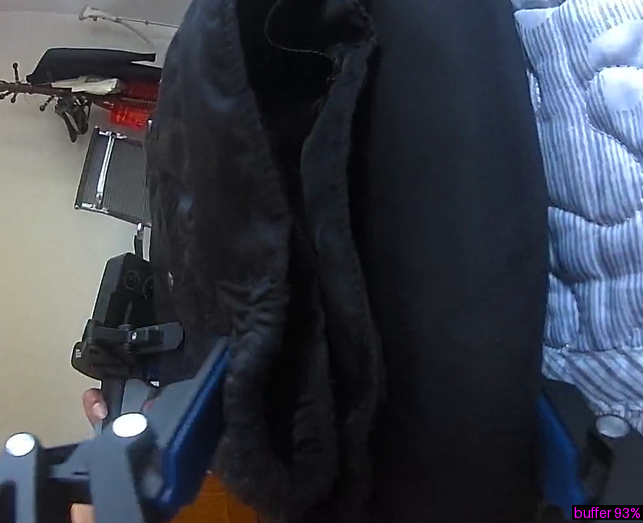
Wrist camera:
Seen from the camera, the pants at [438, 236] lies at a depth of 95 millimetres.
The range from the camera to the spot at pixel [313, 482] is 100 millimetres.
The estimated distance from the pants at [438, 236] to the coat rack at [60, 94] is 2497 millimetres.
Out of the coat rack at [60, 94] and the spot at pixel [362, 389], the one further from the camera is the coat rack at [60, 94].
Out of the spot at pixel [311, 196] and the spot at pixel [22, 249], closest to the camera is the spot at pixel [311, 196].
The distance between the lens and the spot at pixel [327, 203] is 100 millimetres.
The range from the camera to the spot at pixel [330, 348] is 103 millimetres.
